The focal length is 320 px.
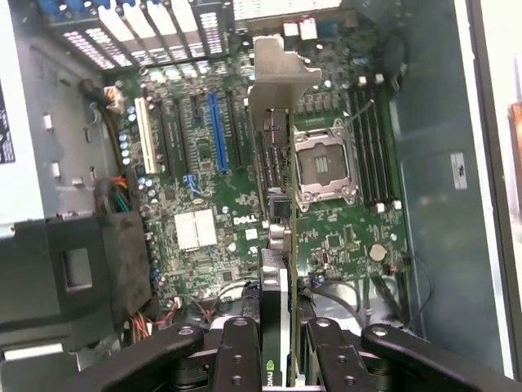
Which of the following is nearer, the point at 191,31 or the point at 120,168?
the point at 191,31

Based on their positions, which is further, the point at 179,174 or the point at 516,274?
the point at 179,174

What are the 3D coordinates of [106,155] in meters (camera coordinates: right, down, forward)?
(-0.170, -0.049, 0.352)

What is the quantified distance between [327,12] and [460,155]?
21.0cm

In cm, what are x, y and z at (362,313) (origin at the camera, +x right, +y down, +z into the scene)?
(12.8, 14.3, 40.2)

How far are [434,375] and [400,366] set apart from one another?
12 mm

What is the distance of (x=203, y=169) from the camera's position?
37.9 cm

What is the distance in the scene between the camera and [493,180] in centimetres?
23.8

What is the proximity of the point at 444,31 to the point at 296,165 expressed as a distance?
7.36 inches

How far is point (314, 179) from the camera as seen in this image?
0.380 metres

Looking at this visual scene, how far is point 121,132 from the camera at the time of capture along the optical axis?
0.374 metres

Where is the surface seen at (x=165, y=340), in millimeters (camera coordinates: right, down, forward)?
(-28, 41, 93)

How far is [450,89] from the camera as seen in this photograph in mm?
270

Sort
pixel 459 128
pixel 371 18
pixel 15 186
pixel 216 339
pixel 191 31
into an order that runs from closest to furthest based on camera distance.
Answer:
pixel 216 339, pixel 15 186, pixel 459 128, pixel 191 31, pixel 371 18

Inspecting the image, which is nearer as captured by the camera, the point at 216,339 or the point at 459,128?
the point at 216,339

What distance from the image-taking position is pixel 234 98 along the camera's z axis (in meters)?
0.378

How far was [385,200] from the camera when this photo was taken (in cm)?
37.9

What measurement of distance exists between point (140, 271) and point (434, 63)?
0.346 meters

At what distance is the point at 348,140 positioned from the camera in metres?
0.381

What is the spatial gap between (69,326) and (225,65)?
0.307m

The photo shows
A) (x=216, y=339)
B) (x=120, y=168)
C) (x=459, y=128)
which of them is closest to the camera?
(x=216, y=339)

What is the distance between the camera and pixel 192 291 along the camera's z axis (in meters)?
0.380

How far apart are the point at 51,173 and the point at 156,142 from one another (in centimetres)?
14.1
